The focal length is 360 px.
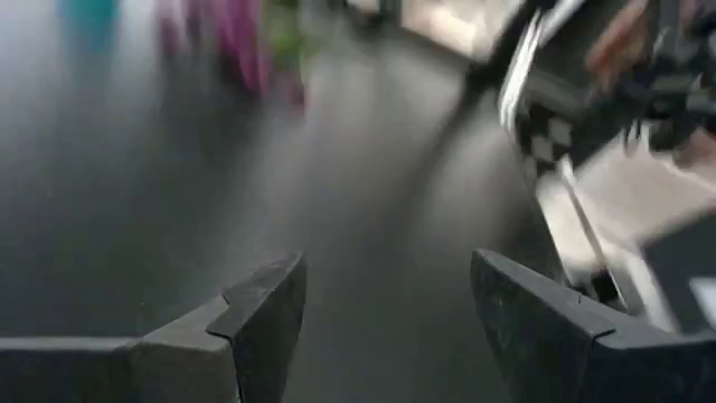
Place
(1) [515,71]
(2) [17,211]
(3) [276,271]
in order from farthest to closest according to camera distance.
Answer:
(1) [515,71] > (2) [17,211] > (3) [276,271]

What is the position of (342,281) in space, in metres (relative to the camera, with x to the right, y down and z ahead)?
(-0.012, 0.054, 0.256)

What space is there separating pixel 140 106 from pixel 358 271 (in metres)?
0.211

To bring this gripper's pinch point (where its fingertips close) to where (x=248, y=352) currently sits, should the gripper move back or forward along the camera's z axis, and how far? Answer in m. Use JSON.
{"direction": "back", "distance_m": 0.046}

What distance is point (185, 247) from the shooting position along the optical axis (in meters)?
0.224

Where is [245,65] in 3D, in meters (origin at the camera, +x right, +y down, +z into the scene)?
(-0.116, -0.141, 0.365)

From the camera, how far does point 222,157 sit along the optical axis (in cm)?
28.1

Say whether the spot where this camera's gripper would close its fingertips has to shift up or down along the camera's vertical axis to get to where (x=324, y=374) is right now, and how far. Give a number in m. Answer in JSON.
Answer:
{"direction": "down", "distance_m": 0.080}

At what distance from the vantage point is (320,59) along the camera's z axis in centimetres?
43.6

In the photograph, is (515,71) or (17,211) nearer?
(17,211)

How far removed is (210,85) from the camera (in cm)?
32.8

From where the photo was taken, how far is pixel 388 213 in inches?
12.50

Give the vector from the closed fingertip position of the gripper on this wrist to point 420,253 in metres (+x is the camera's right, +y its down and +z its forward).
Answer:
(0.040, 0.021, 0.193)

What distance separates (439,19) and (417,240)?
519mm

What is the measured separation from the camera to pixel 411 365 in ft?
0.779

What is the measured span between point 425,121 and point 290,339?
396 millimetres

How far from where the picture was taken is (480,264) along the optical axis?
99 mm

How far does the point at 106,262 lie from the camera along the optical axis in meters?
0.201

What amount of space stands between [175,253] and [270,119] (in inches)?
6.27

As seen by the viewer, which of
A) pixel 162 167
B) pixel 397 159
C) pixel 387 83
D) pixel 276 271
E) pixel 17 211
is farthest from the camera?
pixel 387 83

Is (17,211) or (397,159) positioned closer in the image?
(17,211)

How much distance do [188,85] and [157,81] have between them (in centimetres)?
2.4

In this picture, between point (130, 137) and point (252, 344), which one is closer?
point (252, 344)

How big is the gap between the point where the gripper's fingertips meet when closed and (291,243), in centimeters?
16.0

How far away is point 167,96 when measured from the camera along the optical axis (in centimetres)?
29.7

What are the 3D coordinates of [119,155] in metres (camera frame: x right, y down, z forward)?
(-0.165, -0.034, 0.246)

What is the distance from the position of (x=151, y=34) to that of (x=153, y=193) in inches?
7.66
